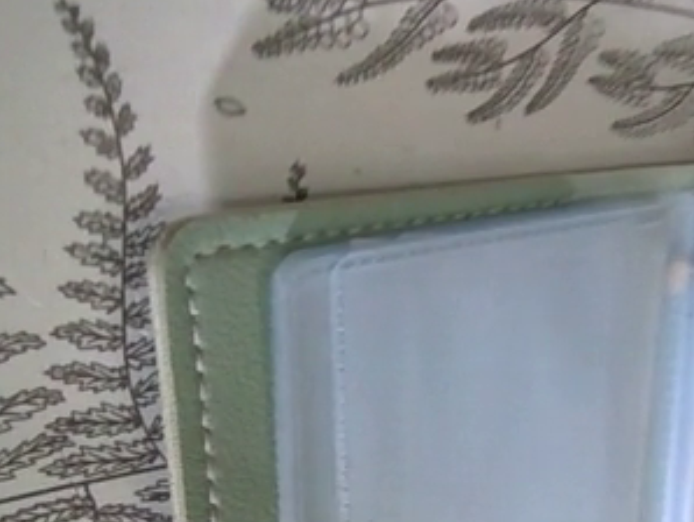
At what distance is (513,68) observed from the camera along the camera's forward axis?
0.117 meters

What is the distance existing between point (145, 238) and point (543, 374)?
5.2 centimetres

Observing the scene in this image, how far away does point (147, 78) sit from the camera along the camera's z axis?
9.5cm

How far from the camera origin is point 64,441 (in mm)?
97

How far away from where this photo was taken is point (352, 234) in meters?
0.102

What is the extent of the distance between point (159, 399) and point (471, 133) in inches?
1.97

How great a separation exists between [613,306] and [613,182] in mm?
19

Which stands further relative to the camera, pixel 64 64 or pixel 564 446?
pixel 564 446

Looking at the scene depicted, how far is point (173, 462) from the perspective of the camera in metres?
0.097

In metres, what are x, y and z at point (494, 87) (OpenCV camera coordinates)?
(0.019, -0.022, 0.116)

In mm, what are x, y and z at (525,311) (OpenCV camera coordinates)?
(22, 6, 111)

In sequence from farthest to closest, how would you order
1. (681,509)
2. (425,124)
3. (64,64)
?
(681,509) > (425,124) > (64,64)

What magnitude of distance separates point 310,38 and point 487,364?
43 millimetres

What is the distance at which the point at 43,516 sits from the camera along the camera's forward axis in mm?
97

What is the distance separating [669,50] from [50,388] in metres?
0.095

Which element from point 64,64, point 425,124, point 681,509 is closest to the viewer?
point 64,64

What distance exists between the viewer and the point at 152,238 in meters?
0.098

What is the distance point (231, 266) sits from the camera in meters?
0.096

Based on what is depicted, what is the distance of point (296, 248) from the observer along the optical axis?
0.324 ft

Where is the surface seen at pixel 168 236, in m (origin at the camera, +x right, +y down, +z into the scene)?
(-0.017, -0.002, 0.094)

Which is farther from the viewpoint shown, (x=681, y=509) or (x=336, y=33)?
(x=681, y=509)

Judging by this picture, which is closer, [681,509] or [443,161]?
[443,161]

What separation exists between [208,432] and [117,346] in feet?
0.043
